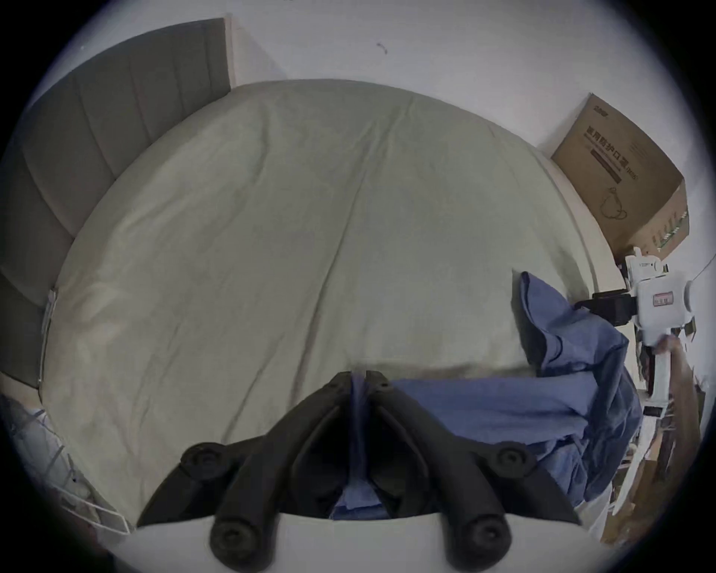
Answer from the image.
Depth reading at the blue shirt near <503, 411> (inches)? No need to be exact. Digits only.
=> 5
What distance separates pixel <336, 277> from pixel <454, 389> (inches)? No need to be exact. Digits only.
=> 5
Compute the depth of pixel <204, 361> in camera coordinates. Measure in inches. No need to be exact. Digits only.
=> 5
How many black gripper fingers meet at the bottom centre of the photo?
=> Two black gripper fingers meet there.
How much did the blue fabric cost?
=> The photo can't show what the blue fabric cost.
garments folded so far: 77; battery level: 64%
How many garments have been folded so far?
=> 77 garments
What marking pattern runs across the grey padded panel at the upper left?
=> Evenly spaced seam lines
